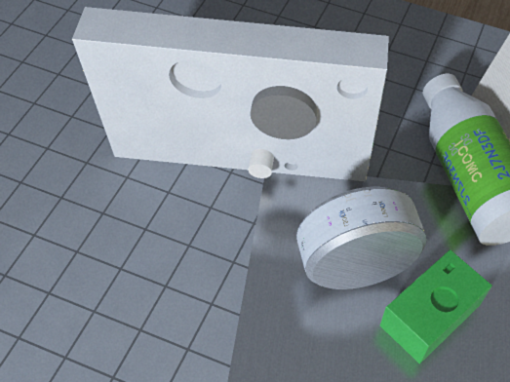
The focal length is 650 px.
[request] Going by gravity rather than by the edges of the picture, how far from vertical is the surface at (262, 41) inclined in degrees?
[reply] 90
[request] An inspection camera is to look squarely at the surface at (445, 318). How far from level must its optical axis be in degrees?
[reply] 90
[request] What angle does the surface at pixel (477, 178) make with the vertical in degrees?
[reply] 45
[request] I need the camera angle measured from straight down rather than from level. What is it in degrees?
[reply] 35
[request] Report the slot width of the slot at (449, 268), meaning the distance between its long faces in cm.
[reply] 0.5
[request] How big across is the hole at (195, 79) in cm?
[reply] 3.6
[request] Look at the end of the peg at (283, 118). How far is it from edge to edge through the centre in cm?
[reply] 4.7
